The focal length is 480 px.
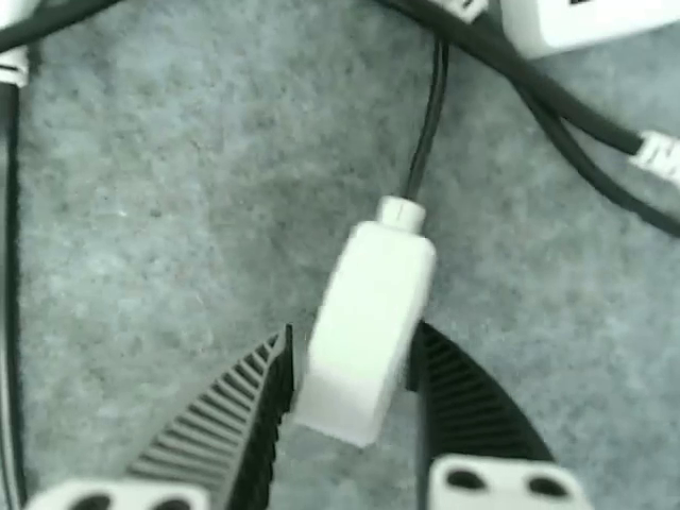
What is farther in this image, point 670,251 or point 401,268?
point 670,251

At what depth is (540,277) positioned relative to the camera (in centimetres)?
13.7

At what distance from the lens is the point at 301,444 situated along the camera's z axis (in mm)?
141

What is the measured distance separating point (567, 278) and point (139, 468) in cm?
11.8

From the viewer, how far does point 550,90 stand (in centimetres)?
11.9

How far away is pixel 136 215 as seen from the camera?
0.124m

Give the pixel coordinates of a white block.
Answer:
(373, 302)

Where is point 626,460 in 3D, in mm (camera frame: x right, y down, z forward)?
(91, 65, 152)

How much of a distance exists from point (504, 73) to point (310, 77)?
1.88 inches

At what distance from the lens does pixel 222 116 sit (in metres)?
0.121

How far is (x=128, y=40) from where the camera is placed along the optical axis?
11.6 centimetres

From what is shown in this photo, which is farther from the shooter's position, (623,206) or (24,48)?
(623,206)

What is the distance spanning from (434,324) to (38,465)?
0.119 m

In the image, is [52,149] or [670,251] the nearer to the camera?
[52,149]

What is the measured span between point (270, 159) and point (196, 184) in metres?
0.020

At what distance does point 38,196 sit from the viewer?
12.1 cm

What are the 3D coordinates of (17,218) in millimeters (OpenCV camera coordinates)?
(-81, -10, 121)

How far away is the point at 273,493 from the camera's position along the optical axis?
0.143 metres
